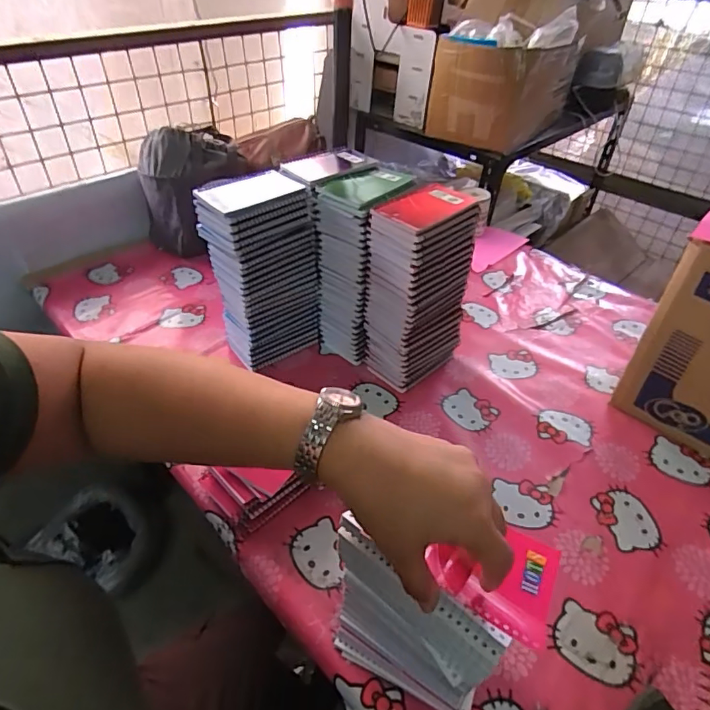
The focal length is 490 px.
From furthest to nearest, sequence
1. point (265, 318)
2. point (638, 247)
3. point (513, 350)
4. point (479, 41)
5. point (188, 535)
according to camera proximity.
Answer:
point (638, 247) > point (188, 535) > point (479, 41) > point (513, 350) > point (265, 318)

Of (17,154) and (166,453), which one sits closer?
(166,453)

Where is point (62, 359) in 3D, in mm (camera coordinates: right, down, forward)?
(-209, 3, 348)

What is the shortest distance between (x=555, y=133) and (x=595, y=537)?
42.19 inches

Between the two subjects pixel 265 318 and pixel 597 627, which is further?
pixel 265 318

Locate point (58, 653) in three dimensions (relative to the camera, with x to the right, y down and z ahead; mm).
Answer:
(-148, 149, 244)

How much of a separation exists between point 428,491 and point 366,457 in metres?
0.040

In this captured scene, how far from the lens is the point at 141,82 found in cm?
97.8

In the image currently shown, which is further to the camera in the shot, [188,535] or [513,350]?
[188,535]

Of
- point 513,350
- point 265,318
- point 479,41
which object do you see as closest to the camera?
point 265,318

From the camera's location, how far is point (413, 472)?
0.286 meters

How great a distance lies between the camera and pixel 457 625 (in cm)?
31.8

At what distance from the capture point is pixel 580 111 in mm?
1430

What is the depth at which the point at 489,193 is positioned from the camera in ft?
3.750

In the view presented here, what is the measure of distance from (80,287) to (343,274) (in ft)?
1.889

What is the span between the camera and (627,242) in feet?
5.823

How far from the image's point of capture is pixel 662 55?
1.473 metres

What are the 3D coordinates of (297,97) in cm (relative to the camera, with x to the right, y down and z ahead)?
(-14.8, -66.6, 126.1)

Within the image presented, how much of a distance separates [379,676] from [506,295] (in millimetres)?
738

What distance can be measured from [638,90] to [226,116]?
1.309 m

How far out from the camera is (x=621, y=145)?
5.559 ft

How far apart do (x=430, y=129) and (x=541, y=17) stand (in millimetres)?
317

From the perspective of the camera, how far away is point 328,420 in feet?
0.946
